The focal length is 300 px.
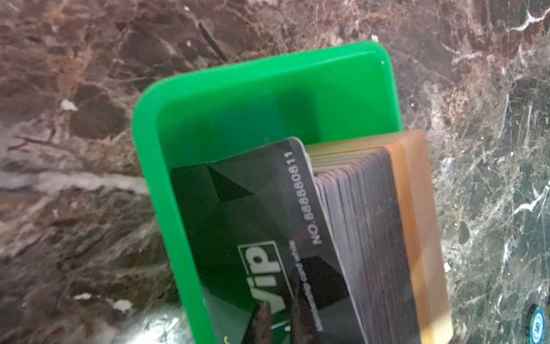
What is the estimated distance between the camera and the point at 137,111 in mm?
69

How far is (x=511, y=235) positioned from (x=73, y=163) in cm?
33.9

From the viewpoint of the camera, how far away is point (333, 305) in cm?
9.3

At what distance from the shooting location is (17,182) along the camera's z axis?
0.09 m

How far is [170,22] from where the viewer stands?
109 millimetres

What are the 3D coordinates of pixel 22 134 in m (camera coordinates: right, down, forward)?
(-0.075, -0.011, 0.090)

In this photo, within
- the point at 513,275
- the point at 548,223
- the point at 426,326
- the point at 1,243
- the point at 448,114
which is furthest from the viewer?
the point at 548,223

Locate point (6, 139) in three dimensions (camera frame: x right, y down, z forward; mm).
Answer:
(-79, -9, 88)

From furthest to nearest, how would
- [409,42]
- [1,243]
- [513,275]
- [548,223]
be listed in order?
[548,223]
[513,275]
[409,42]
[1,243]

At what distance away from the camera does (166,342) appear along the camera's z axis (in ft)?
0.38

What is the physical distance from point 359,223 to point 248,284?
0.04m

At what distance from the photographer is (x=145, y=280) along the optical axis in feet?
0.36

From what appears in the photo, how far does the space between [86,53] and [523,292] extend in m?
0.39

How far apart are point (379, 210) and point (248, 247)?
0.149ft

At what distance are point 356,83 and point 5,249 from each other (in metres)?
0.13

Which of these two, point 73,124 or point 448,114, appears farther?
point 448,114

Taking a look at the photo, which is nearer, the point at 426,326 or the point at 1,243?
the point at 1,243

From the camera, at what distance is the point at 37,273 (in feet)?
0.31

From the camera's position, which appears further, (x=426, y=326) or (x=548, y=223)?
(x=548, y=223)

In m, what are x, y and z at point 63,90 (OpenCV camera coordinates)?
(-0.067, -0.024, 0.094)

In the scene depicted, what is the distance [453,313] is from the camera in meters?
0.23

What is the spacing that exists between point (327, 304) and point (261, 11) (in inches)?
4.39

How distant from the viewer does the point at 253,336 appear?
0.08 m
